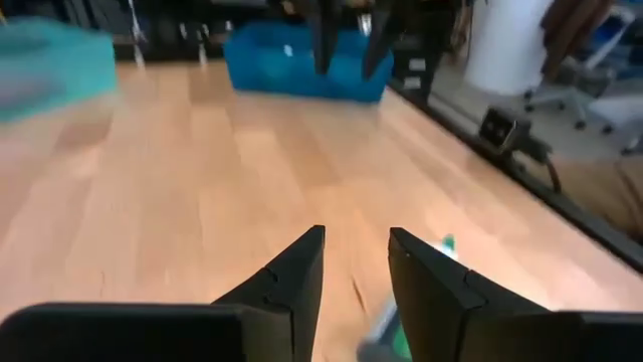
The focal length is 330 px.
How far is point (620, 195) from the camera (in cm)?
65.6
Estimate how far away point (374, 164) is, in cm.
37.5
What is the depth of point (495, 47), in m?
2.991
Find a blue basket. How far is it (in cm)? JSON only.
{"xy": [282, 68], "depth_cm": 48.5}
